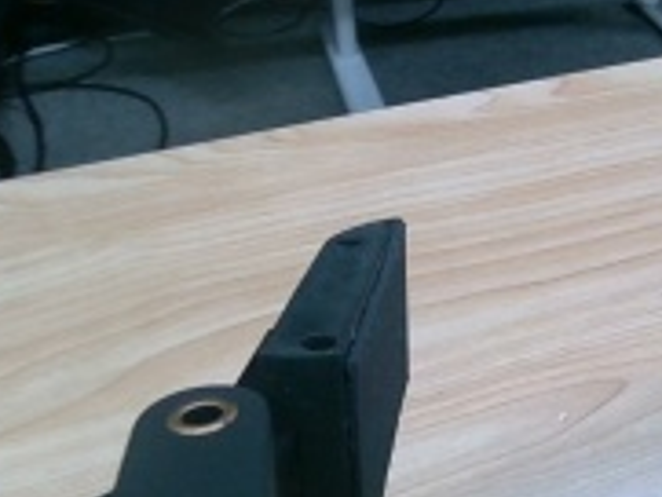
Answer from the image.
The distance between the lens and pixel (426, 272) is 284 millimeters.
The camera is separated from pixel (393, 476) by 225 millimeters.
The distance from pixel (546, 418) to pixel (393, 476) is 49 millimeters.
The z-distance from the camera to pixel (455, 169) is 325 millimeters.
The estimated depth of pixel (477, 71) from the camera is 1591 millimeters.
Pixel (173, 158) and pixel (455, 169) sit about 117 millimeters from each other.
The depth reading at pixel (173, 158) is 348 millimeters.
